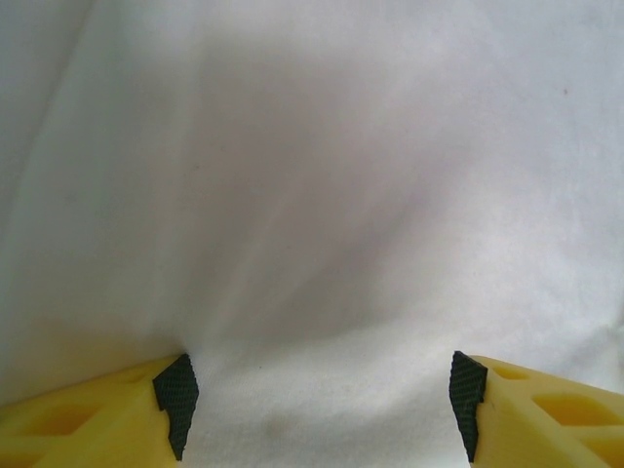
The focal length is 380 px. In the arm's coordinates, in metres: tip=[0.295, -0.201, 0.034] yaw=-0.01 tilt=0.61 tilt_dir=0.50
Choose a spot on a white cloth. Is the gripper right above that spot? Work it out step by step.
White cloth: at (312, 195)
Going straight down, the gripper lands at: (287, 349)
Error right in the picture ≈ 0.009 m
Error up in the picture ≈ 0.042 m
Picture right, in the arm's axes = (cos(yaw), sin(yaw)) = (cos(-0.01), sin(-0.01)) = (1.000, -0.010)
Picture up, in the arm's axes = (-sin(yaw), cos(yaw)) = (0.010, 1.000)
Move = error right × picture right + error up × picture up = 0.009 × (1.000, -0.010) + 0.042 × (0.010, 1.000) = (0.009, 0.042) m
Target = tip + move = (0.295, -0.201) + (0.009, 0.042) = (0.304, -0.159) m
Distance to move = √(0.009² + 0.042²) = 0.043 m
Lined up (within 0.02 m)? 0.043 ≥ 0.02, so no
